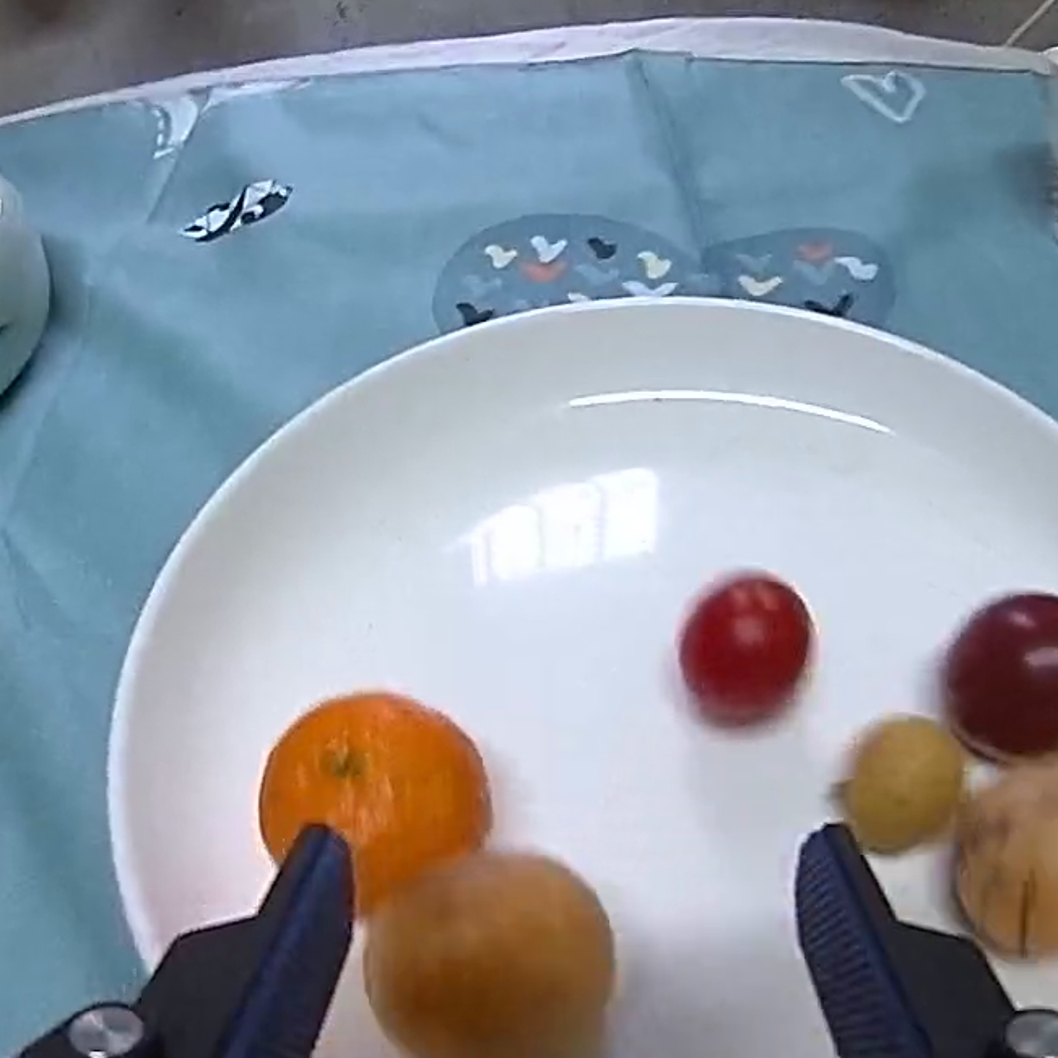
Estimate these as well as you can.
Which side of the red tomato seen at (746,644), right or left in the image, would need padding to protect it from a sideways knock against the orange seen at (376,769)? left
To widen the gap between the orange seen at (376,769) and the red tomato seen at (746,644) by moving only the orange seen at (376,769), should it be shoved left or right in the image? left
